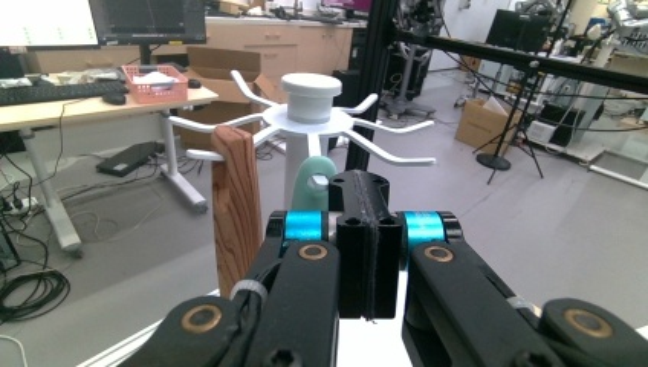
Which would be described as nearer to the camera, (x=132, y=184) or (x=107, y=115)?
(x=107, y=115)

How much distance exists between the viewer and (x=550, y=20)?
302.2 centimetres

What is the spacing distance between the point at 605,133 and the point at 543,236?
8.584 feet

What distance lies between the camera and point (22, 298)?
3.947 feet

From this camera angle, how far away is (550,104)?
120.20 inches

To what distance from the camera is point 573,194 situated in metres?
2.367

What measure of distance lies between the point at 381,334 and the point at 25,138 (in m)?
1.658

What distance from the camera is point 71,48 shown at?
135.8 cm

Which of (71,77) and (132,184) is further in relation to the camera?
(132,184)

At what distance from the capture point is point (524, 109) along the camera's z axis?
2.775 meters

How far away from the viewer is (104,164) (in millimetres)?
2003

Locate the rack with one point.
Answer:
(309,115)

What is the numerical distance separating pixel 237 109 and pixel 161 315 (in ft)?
4.549

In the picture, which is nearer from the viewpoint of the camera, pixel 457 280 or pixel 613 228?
pixel 457 280

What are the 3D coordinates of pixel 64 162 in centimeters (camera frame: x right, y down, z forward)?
(-160.0, -11.7, 203.2)

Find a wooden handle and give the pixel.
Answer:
[236,207]

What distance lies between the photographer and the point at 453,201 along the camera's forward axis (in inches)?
83.76

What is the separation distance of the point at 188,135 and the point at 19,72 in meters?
1.037

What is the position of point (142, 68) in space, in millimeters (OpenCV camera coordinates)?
(-807, -509, 1472)
